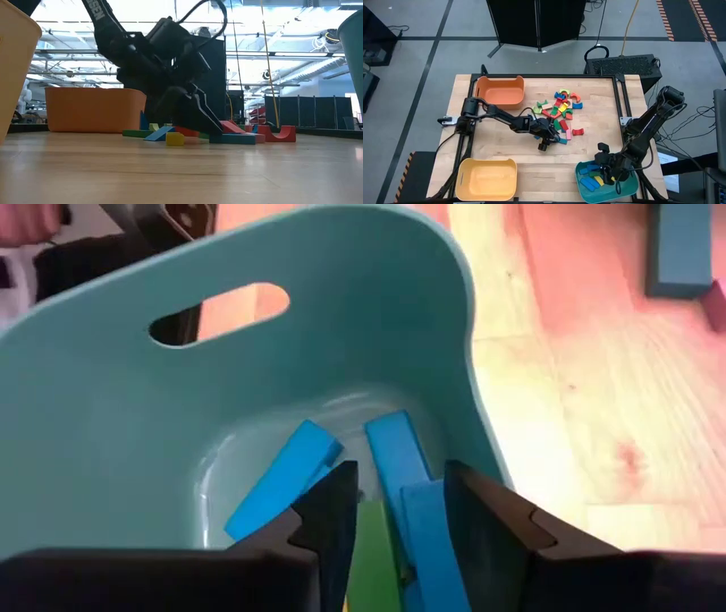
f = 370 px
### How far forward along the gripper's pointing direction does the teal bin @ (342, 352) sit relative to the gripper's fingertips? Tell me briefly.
Roughly 83 millimeters ahead of the tips.

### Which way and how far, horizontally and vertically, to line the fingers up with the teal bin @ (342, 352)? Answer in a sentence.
Jog 22 millimeters to the left and 18 millimeters up.

